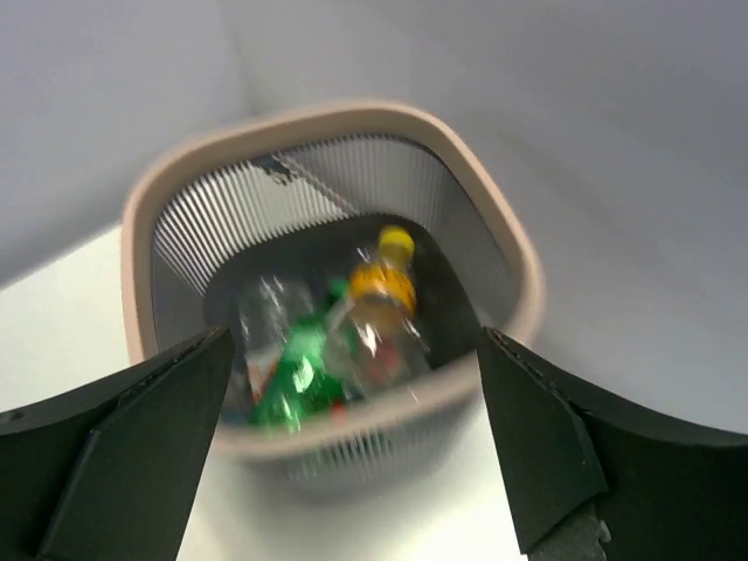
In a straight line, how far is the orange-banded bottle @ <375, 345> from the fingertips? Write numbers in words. Two hundred seventy millimetres
